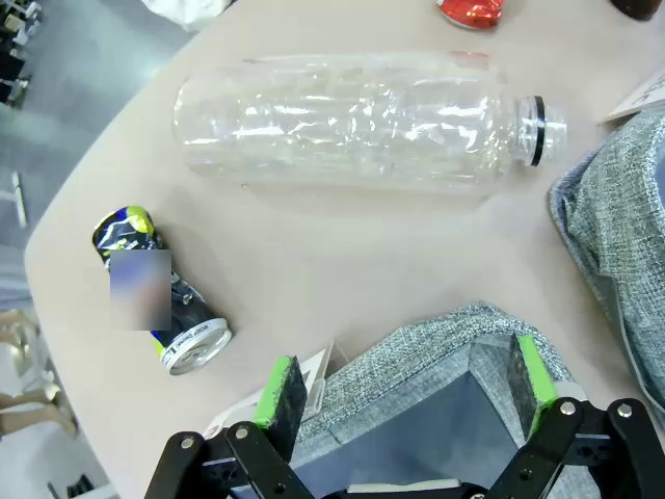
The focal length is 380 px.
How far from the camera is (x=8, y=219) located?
206.6 centimetres

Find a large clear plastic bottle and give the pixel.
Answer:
(353, 126)

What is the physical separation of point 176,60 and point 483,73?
0.299 meters

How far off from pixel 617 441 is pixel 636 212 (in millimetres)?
100

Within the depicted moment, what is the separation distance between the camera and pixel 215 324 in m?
0.243

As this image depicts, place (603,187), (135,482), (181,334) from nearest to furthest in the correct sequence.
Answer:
(603,187)
(181,334)
(135,482)

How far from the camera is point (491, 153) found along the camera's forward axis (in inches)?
7.21

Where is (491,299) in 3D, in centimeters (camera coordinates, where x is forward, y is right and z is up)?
(22.5, 10.2, -2.9)

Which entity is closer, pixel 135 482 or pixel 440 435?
pixel 440 435

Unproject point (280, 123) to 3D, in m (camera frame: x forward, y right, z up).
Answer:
(0.197, -0.029, 0.072)

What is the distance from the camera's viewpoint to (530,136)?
7.11 inches

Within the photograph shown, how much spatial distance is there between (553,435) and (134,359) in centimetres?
33.2

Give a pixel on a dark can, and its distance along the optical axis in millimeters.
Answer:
[156,295], 243 millimeters

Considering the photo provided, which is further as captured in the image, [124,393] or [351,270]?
[124,393]

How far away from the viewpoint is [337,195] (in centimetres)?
26.1

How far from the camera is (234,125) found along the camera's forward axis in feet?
0.667

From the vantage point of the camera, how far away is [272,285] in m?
0.269

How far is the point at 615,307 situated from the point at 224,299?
0.861 ft

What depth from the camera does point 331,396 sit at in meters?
0.193
